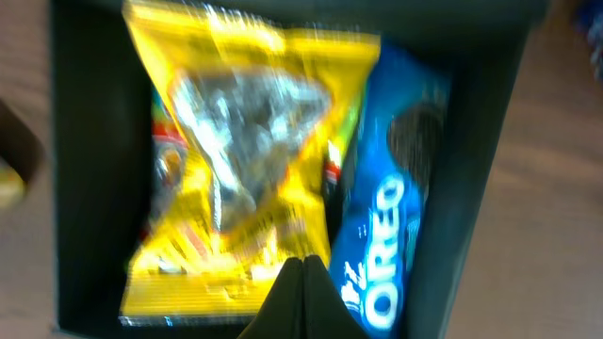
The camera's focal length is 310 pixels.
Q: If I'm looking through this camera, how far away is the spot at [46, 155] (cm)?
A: About 23.8 centimeters.
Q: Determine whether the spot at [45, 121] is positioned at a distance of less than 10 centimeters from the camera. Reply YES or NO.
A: NO
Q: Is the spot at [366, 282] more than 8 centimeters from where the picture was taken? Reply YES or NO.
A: YES
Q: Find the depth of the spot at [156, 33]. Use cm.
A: The spot at [156, 33] sits about 14.6 centimeters away.
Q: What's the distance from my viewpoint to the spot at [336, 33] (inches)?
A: The depth is 5.7 inches.
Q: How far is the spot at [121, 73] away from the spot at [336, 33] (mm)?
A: Just about 124 millimeters.
